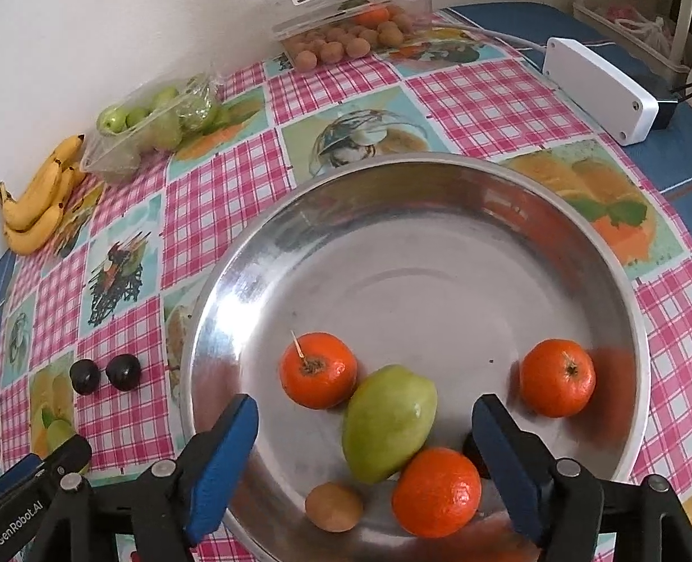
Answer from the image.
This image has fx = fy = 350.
Q1. What's the z-distance of point x=317, y=295 from the camera?
A1. About 19.8 cm

Q2. distance point x=385, y=427 and point x=339, y=381
A2. About 3.3 cm

Q3. What's the z-distance of point x=513, y=379 from the camera?
A3. About 15.0 cm

Q4. Depth reading at point x=385, y=427?
A4. About 12.4 cm

Q5. I'd like the distance from the camera to point x=339, y=381.
A5. About 14.9 cm

Q6. checking depth order, point x=165, y=73 or point x=421, y=131 nearer the camera?
A6. Point x=421, y=131

